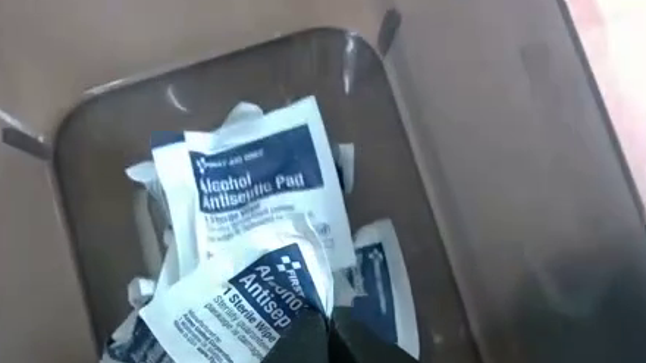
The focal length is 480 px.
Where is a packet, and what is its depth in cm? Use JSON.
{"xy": [248, 174], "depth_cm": 13.7}
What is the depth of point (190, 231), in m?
0.134
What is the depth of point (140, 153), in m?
0.163
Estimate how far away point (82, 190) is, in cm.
16.4
